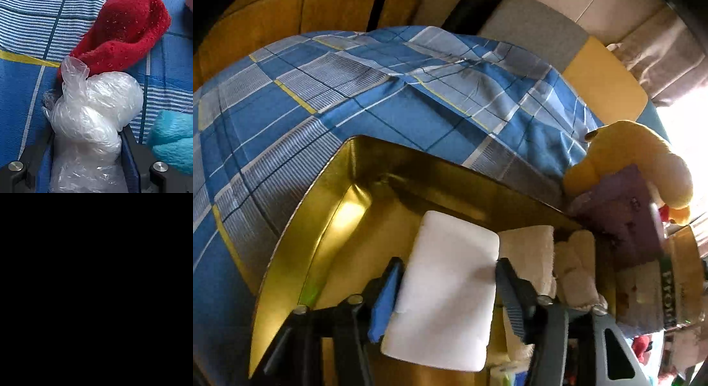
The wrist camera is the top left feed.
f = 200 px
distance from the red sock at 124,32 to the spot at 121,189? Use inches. It comes to 3.7 in.
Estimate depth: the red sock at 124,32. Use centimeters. The camera is 12.2 cm from the red sock at 124,32.
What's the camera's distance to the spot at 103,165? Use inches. It's 3.6 in away.
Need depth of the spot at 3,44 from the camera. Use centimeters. 14.4 cm from the camera.
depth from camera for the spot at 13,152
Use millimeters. The camera is 117 mm from the spot at 13,152.
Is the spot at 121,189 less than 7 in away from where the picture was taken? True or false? true
